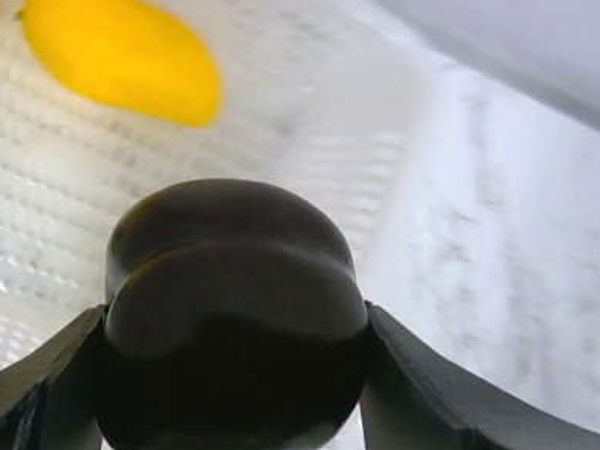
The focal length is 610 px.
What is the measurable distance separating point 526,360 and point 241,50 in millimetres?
336

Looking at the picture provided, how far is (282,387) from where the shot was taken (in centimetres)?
11.4

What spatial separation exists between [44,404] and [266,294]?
4.4cm

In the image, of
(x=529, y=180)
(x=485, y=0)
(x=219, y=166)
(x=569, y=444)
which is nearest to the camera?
(x=569, y=444)

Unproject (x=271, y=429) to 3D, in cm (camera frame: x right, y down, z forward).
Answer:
(-0.6, 3.9, 11.5)

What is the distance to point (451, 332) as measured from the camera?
1.576 feet

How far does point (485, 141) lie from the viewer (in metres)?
0.49

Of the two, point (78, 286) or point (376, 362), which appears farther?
point (78, 286)

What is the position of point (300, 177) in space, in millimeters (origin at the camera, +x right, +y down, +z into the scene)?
(0, -33, 423)

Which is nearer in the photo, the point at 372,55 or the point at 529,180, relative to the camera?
the point at 372,55

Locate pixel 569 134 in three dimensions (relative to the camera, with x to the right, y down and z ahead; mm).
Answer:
(223, -75, 529)

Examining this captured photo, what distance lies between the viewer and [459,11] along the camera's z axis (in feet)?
1.50

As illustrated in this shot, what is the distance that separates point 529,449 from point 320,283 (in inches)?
2.24

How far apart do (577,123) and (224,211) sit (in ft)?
1.56

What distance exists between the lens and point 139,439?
4.45 inches

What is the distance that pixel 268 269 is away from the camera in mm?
118

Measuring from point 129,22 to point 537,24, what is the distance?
11.54 inches

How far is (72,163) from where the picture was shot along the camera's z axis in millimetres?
356

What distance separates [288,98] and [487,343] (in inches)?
9.87

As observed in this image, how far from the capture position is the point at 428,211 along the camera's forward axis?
47.0cm

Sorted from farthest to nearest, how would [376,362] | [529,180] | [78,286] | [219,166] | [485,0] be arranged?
[529,180]
[485,0]
[219,166]
[78,286]
[376,362]

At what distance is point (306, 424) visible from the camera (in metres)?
0.12

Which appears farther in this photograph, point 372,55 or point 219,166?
point 372,55
